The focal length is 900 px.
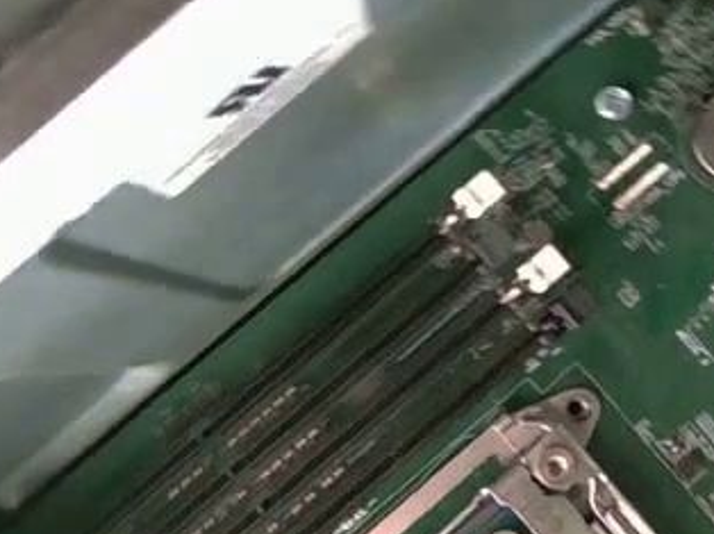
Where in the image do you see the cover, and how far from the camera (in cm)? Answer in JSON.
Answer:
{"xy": [615, 526], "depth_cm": 18.9}

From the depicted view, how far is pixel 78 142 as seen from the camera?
2.20 inches

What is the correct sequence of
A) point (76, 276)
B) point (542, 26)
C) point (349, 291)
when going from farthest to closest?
point (349, 291), point (542, 26), point (76, 276)

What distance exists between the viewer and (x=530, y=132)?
0.204m

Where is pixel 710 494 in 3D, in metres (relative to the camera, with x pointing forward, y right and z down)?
(0.194, 0.079, 0.051)

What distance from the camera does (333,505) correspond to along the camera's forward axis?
0.196m

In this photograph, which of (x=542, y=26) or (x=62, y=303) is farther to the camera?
(x=542, y=26)

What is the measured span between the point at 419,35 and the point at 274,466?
0.111 meters

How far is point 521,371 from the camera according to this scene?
199mm

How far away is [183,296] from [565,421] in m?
0.092

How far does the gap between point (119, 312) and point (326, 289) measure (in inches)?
3.01

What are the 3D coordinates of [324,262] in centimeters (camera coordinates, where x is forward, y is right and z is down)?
(20.3, -0.7, -0.1)

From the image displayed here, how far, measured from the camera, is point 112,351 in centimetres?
14.8

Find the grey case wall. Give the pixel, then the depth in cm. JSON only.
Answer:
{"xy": [378, 3], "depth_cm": 9.9}

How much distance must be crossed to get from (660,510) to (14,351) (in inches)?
5.65

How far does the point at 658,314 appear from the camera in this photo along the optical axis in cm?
19.8

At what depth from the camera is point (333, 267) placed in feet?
0.666

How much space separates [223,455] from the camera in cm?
20.1

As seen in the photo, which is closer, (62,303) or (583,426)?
(62,303)
